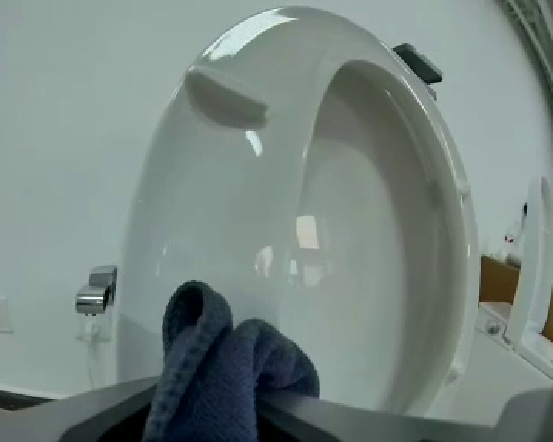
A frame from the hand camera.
### From where this photo was taken, how far away is the surface at <30, 77>? Roughly is fine.
10 inches

### From where this photo was taken, how far away is the surface at <347, 305>? Roughly is fine.
8 inches

### From where this photo was taken, how far away is the surface at <51, 96>? Roughly is fine.
11 inches

### From where this photo was taken, how far away is the surface at <361, 107>? Roughly is fine.
8 inches

